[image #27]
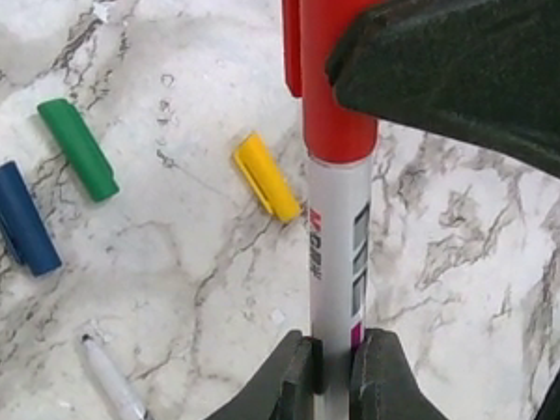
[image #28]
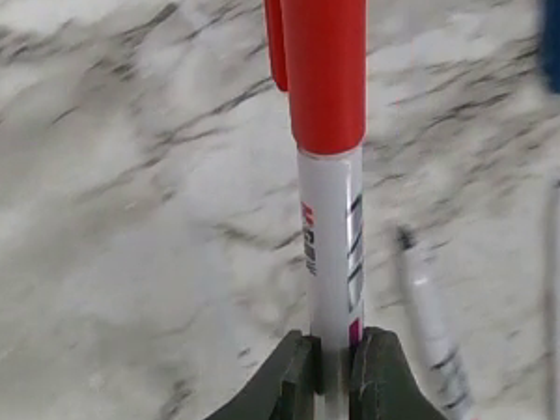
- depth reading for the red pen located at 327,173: 0.107 m.
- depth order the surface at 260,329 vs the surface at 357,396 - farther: The surface at 260,329.
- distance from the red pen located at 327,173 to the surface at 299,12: 0.025 m.
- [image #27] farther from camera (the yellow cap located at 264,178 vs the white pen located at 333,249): The yellow cap.
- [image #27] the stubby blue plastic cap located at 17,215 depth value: 0.274 m.
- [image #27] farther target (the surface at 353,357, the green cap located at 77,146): The green cap located at 77,146.
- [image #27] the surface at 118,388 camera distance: 0.283 m.
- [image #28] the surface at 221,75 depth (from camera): 0.194 m.
